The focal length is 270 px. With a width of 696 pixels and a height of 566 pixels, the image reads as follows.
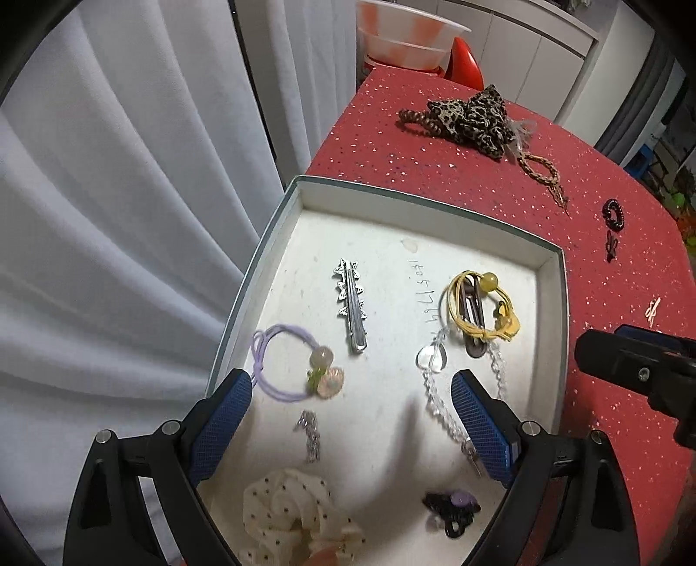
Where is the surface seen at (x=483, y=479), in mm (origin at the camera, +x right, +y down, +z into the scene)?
(89, 121, 134)

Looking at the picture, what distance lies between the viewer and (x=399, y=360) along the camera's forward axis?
163mm

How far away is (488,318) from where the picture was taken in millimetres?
171

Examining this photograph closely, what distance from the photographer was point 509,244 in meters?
0.173

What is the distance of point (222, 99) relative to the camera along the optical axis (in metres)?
0.252

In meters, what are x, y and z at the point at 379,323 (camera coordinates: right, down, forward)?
(0.019, 0.016, 0.171)

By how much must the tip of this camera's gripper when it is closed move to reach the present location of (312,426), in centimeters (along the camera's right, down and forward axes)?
(-2.3, 4.3, 1.9)

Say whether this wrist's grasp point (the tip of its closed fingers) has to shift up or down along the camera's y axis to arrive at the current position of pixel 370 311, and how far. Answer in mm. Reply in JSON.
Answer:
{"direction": "up", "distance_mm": 27}

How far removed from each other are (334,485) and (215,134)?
1.330ft

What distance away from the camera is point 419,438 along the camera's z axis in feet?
0.478

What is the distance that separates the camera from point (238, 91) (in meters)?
0.262

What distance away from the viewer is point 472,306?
0.172 m

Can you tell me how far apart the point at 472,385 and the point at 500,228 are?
121 millimetres

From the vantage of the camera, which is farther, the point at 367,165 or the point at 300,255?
the point at 367,165

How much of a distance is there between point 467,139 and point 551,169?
0.116 meters

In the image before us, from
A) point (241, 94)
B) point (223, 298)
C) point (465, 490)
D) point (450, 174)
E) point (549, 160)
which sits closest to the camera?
point (465, 490)

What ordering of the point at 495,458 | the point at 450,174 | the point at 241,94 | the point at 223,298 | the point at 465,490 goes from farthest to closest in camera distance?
the point at 223,298 → the point at 241,94 → the point at 450,174 → the point at 465,490 → the point at 495,458

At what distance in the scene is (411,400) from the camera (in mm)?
154

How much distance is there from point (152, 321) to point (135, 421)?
0.746ft

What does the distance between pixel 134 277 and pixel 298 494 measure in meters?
0.252

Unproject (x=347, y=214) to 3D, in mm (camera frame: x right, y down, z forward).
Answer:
(-2, -64, 198)

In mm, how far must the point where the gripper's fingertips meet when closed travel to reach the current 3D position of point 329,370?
26

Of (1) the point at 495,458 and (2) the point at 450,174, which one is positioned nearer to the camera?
(1) the point at 495,458

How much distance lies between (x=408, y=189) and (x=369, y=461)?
209mm

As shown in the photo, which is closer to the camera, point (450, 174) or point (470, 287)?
point (470, 287)

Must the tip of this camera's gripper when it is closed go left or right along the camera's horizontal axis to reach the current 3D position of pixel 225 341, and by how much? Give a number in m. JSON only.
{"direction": "left", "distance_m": 0.070}

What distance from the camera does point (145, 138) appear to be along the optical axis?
179 mm
